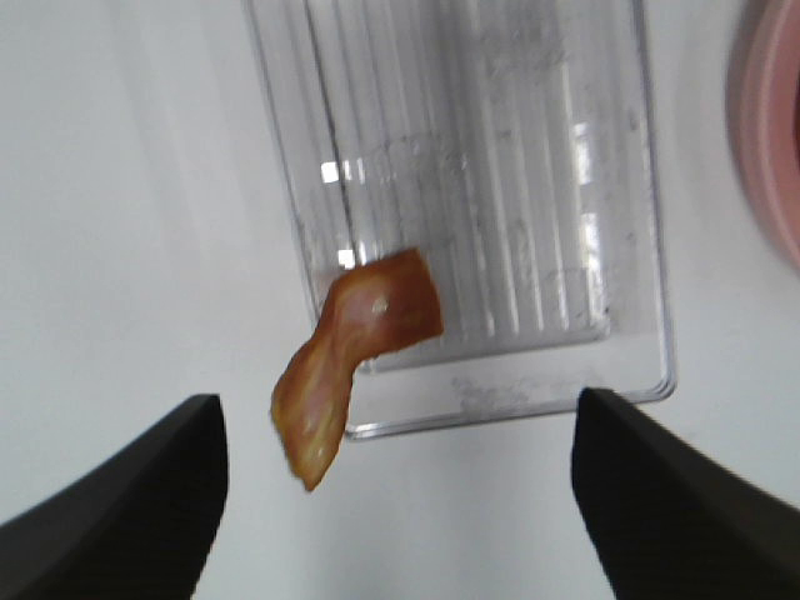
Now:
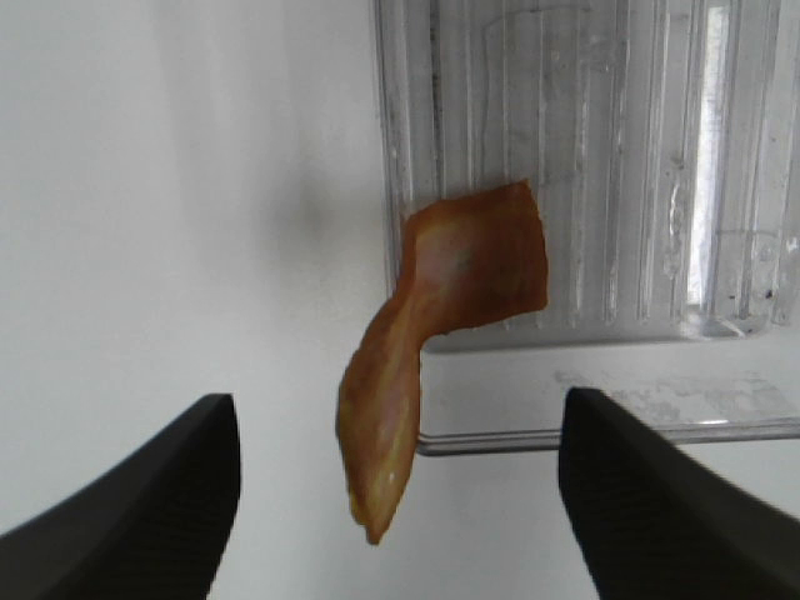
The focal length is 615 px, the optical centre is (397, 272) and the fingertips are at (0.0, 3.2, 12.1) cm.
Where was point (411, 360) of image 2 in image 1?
[335, 377]
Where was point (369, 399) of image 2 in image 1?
[294, 402]
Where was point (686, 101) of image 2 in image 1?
[520, 185]
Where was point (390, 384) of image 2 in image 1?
[313, 393]
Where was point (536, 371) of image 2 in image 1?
[440, 379]
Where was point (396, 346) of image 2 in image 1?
[316, 369]
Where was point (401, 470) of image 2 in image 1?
[329, 446]
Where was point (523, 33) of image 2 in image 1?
[398, 154]
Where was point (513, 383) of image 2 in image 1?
[423, 388]
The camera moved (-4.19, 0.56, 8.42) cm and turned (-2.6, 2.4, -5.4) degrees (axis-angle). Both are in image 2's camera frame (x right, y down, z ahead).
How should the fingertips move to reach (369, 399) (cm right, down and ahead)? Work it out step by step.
Match in image 1: (294, 402)
Lens distortion: small
Corrected for the turn = (294, 402) rotated by (2.6, -2.4, 5.4) degrees = (258, 363)
Disparity in x = 258 - 369 = -111 px
Pixels from centre = 258 - 397 = -139 px
Depth = (focal length · move right - pixels from centre · move ahead) / disparity = (615 · (-4.19) - (-139) · 8.42) / (-111) = (-2576.85 - (-1170.38)) / (-111) = -1406.47 / (-111) = 12.7 cm
Right of the camera = (x - centre x) · depth / focal length = (369 - 397) · 12.7 / 615 = -0.6 cm
Down from the camera = (y - centre y) · depth / focal length = (399 - 272) · 12.7 / 615 = 2.6 cm
Offset = (right, down, depth) - fingertips = (-0.6, 2.6, 12.7) - (0.0, 3.2, 12.1) = (-0.6, -0.6, 0.6) cm
Is that point where the fingertips would close? maybe
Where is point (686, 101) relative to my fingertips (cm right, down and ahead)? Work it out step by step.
Match in image 1: (520, 185)
Lens distortion: small
Corrected for the turn = (520, 185) rotated by (2.6, -2.4, 5.4) degrees = (503, 168)
Disparity in x = 503 - 686 = -183 px
Pixels from centre = 503 - 397 = 106 px
Depth = (focal length · move right - pixels from centre · move ahead) / disparity = (615 · (-4.19) - 106 · 8.42) / (-183) = (-2576.85 - 892.52) / (-183) = -3469.37 / (-183) = 19.0 cm
Right of the camera ≈ 8.8 cm
Down from the camera ≈ -5.2 cm
Offset = (right, down, depth) - fingertips = (8.8, -5.2, 19.0) - (0.0, 3.2, 12.1) = (8.8, -8.4, 6.9) cm
Is that point where the fingertips would close? no
